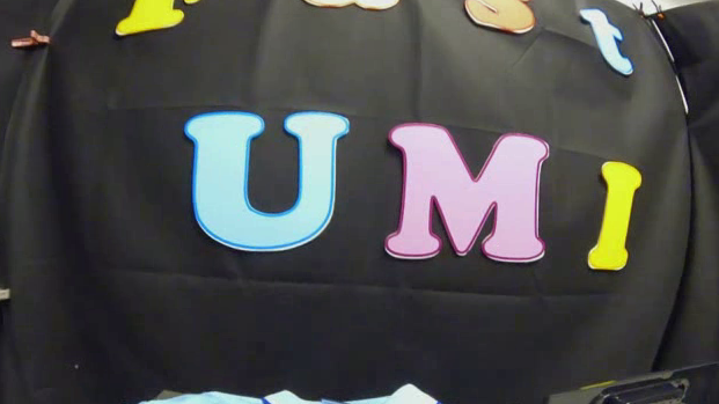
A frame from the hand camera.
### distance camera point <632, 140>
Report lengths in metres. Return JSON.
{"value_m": 0.79}

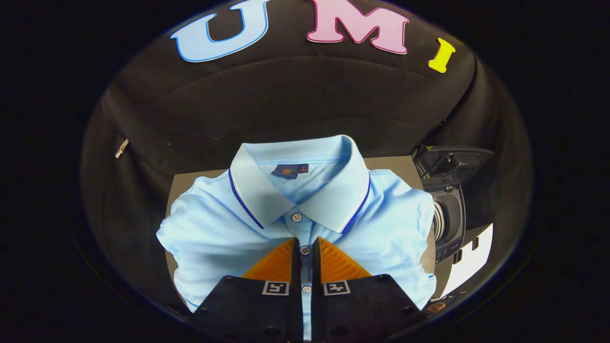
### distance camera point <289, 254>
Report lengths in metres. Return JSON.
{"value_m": 0.11}

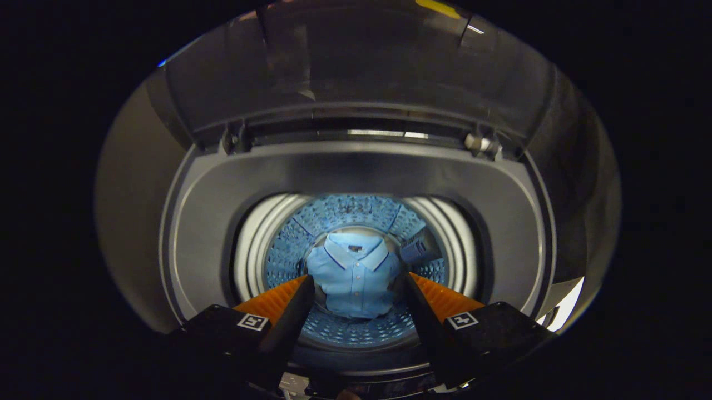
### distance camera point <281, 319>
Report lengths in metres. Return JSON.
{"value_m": 0.07}

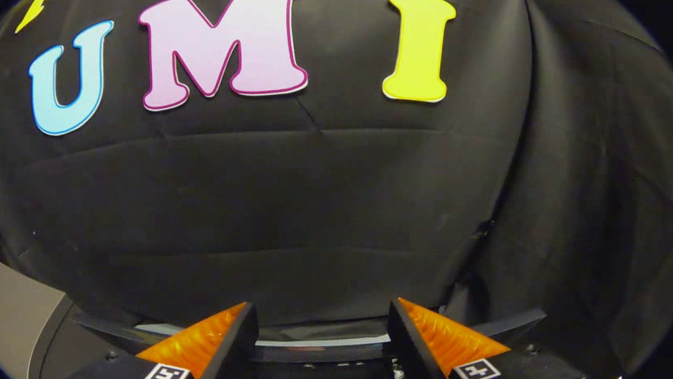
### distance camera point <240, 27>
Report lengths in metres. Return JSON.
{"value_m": 0.38}

